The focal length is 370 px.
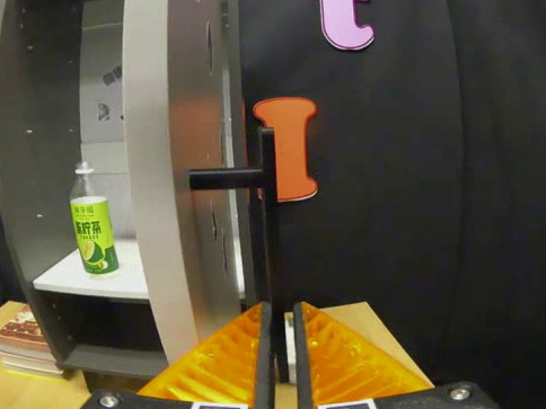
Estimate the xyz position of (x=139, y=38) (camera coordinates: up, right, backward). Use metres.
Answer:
(0.050, -0.037, -0.084)

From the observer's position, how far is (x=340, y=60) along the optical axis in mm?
451

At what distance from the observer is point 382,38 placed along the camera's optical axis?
447 mm

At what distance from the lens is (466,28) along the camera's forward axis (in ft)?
1.420

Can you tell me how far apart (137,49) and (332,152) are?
416 mm

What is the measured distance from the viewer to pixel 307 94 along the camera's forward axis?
45.9cm

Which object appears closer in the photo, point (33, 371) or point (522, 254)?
point (33, 371)

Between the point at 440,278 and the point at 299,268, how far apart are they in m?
0.237

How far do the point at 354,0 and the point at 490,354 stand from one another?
655 millimetres

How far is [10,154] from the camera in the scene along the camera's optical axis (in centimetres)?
26.3

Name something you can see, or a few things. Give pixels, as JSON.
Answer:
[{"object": "door handle", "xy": [262, 224]}]

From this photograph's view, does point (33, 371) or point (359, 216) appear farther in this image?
point (359, 216)

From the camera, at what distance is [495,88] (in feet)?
1.353

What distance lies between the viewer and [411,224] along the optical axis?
1.685 ft

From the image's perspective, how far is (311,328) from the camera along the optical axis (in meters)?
0.120

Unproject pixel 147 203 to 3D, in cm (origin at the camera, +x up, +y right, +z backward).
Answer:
(-0.1, -3.5, -9.8)

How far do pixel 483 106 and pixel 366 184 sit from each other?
22.1cm

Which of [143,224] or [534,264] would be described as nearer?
[143,224]
